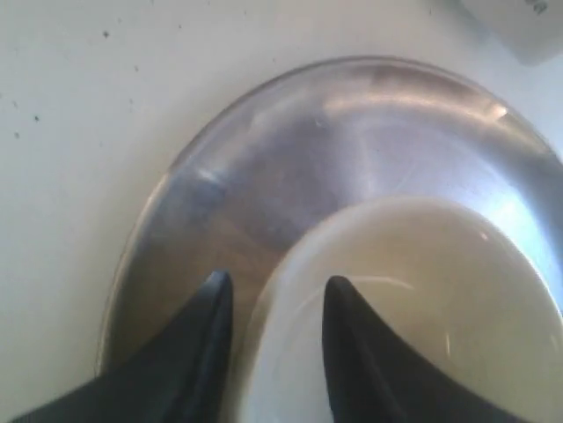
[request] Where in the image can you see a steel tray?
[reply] x=333, y=149
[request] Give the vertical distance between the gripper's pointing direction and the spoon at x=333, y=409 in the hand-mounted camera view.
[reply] not in the image
